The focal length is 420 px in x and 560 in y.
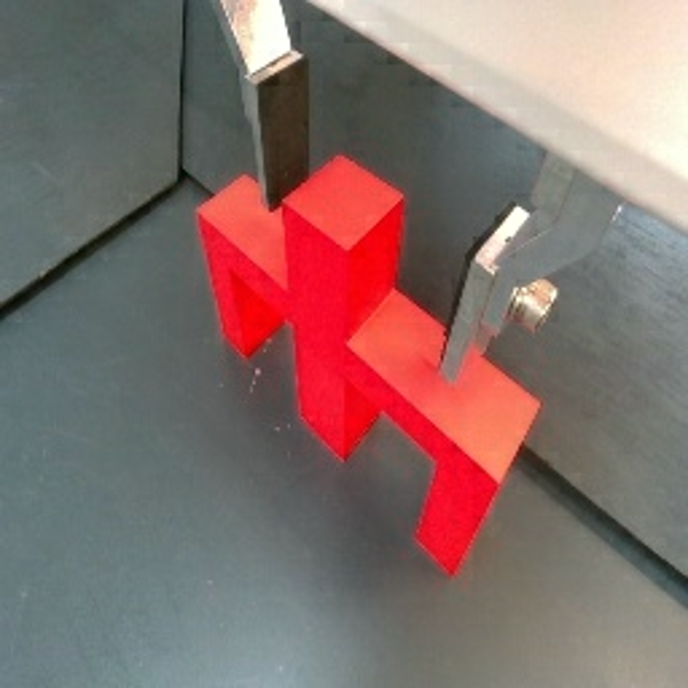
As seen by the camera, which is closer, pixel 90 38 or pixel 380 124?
pixel 380 124

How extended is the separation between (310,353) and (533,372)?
4.22 inches

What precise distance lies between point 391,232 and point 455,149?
9.8 centimetres

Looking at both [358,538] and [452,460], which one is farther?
[358,538]

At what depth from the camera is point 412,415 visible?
0.15 m

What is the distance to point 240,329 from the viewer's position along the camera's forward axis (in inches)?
8.87

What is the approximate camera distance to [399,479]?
20.3cm

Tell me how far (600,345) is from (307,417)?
0.455ft

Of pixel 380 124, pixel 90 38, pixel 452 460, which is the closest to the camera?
pixel 452 460

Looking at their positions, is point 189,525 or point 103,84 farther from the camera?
point 103,84

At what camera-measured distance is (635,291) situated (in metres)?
0.18

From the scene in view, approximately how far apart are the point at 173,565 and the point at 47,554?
57 mm

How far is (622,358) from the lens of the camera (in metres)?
0.18

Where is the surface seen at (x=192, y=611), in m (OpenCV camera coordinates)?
(-0.060, 0.082, 0.173)

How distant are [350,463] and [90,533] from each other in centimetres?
12.2

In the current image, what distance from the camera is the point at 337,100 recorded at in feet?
0.84

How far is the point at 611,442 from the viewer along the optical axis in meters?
0.18

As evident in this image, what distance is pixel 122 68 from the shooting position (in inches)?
11.52

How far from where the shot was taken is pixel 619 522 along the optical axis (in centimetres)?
18.3

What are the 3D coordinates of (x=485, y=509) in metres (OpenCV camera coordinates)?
(0.050, 0.041, 0.140)

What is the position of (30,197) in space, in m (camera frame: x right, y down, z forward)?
(-0.190, -0.070, 0.259)

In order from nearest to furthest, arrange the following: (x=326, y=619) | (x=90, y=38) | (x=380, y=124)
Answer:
(x=326, y=619) → (x=380, y=124) → (x=90, y=38)

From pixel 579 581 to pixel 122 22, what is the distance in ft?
1.22
